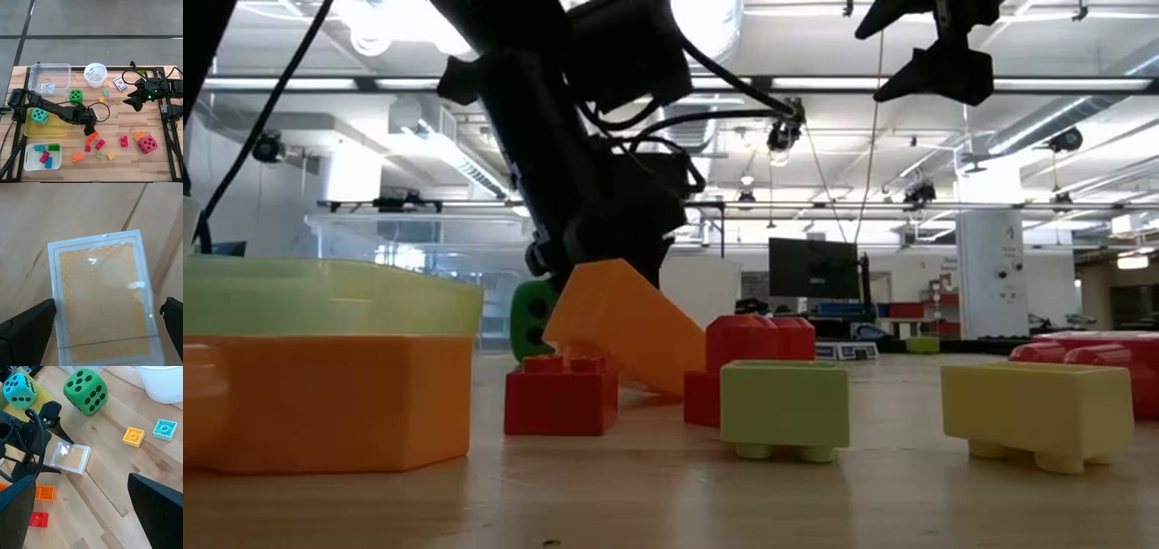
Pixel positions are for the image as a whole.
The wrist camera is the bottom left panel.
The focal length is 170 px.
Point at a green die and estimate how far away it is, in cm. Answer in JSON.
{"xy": [84, 391], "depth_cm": 37.5}
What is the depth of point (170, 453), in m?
0.318
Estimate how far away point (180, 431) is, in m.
0.323
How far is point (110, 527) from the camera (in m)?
0.322
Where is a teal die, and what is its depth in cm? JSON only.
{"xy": [19, 389], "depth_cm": 51.7}
